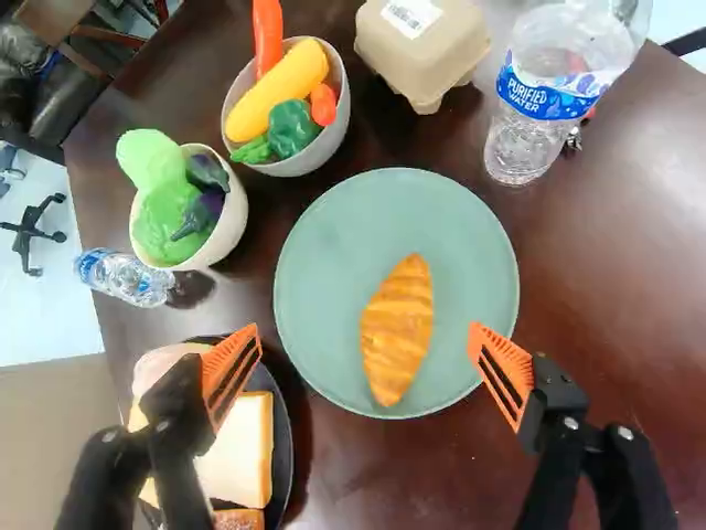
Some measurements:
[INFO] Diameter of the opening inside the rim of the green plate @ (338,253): 9.3 inches
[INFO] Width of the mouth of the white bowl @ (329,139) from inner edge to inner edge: 6.2 inches
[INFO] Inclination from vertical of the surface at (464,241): 78 degrees
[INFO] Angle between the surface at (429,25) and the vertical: 86 degrees
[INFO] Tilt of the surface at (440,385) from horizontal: 16 degrees
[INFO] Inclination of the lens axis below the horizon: 65 degrees
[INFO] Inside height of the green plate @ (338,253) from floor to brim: 0.5 inches
